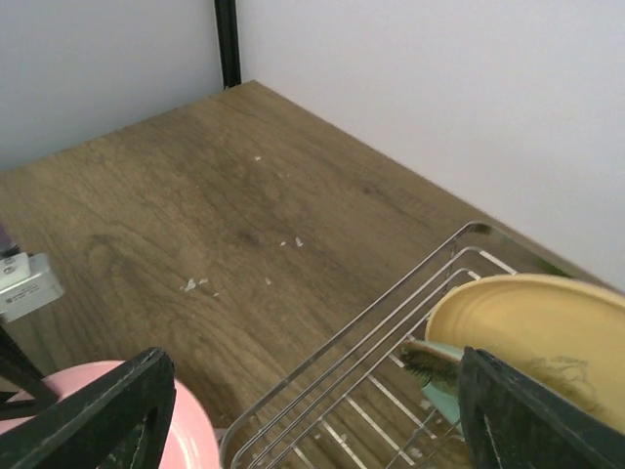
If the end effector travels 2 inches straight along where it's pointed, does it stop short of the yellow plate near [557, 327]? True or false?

true

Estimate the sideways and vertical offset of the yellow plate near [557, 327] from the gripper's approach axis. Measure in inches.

right 6.3 inches, then down 3.5 inches

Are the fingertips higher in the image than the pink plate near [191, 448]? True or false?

true

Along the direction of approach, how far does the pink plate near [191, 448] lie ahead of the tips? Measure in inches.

5.1 inches

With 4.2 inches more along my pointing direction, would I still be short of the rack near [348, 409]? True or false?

true

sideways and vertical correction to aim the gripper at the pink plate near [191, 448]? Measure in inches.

left 3.9 inches, then down 8.4 inches

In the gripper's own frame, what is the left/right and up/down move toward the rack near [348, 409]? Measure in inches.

right 1.2 inches, then down 8.7 inches

